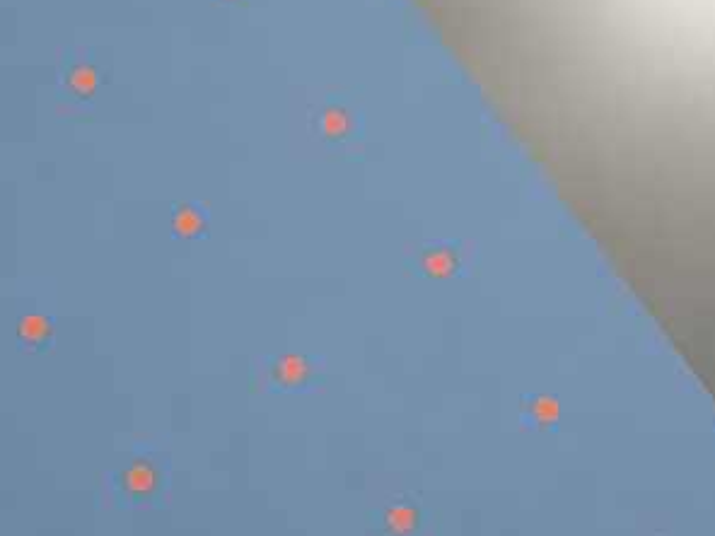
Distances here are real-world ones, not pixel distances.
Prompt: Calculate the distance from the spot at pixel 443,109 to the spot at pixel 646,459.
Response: roughly 6.3 cm

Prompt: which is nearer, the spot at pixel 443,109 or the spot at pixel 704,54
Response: the spot at pixel 443,109

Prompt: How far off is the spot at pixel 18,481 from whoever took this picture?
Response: roughly 19.7 cm

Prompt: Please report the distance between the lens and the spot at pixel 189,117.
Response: roughly 20.8 cm

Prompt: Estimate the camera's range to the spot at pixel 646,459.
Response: roughly 20.2 cm

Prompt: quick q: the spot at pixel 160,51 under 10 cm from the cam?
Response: nope

